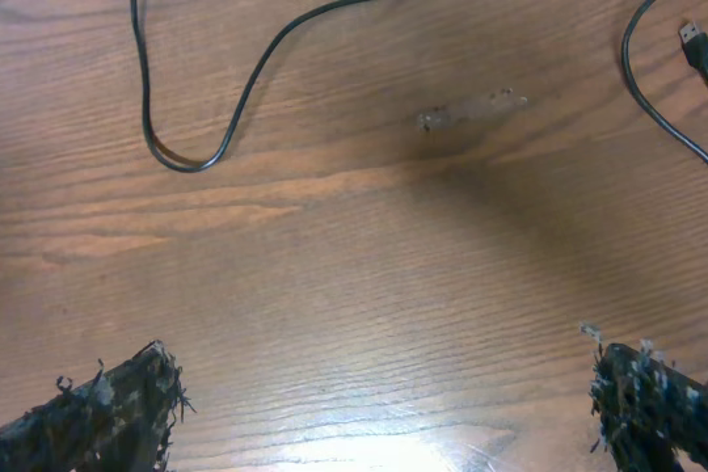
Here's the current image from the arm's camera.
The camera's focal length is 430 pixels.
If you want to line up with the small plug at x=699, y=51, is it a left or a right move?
right
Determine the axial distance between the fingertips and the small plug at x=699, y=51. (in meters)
0.26
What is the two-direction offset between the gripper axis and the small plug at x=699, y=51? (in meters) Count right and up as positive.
[0.23, 0.06]
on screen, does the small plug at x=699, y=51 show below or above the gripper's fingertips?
above
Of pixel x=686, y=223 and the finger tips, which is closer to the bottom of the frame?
the finger tips
